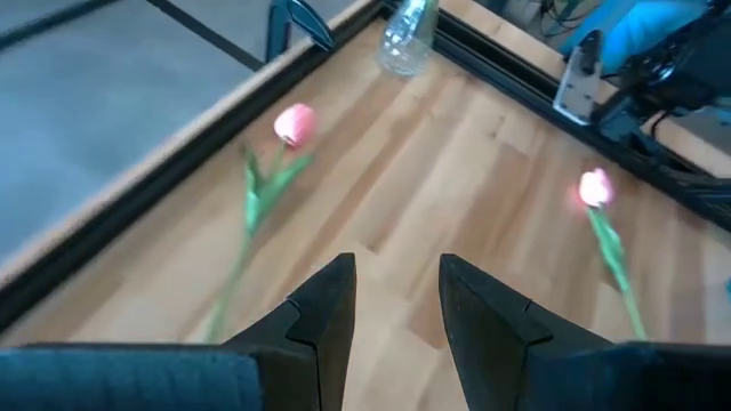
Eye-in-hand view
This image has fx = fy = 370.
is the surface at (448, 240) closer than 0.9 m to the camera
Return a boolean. true
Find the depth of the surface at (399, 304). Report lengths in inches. approximately 13.2 in
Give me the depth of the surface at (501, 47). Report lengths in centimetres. approximately 55.5 cm
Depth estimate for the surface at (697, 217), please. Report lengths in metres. approximately 0.507 m
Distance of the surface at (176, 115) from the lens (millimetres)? approximately 1388 mm
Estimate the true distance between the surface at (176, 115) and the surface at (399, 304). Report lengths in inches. approximately 53.8 in
